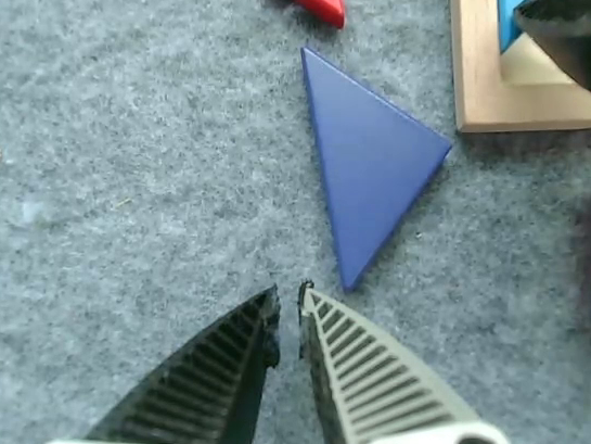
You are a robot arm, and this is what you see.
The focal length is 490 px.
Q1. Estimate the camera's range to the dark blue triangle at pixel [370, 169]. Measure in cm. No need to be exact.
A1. ~13 centimeters.

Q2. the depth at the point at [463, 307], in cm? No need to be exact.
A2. ~13 centimeters.

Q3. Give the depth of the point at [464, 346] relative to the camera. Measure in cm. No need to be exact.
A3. ~13 centimeters.

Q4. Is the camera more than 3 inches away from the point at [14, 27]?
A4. Yes.

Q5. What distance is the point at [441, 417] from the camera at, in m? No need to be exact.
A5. ~0.08 meters.

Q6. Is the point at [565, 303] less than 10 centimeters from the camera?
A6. No.

